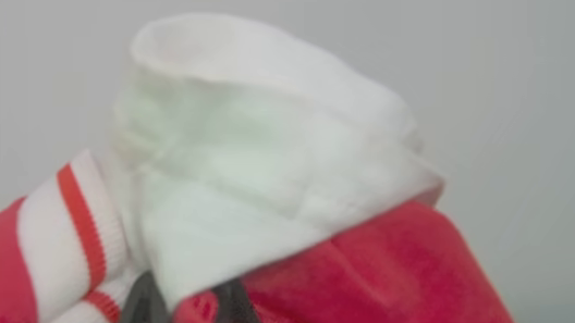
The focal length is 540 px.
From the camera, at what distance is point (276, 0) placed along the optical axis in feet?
1.325

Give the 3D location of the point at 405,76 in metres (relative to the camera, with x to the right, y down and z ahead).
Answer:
(0.089, -0.065, 0.445)

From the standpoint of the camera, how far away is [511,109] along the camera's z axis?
0.462 metres

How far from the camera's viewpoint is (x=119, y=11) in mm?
389

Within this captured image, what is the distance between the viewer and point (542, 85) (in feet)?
1.477

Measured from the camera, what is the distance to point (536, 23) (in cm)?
42.6

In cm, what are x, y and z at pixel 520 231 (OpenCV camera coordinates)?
(19.3, 6.0, 48.5)

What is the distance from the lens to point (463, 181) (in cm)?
48.8

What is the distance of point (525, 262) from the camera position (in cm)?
48.8

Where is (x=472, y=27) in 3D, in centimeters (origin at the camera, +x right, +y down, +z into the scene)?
(13.2, -9.7, 42.8)

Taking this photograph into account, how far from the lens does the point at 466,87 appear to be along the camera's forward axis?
0.454 meters

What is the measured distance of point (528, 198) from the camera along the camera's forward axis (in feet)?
1.576
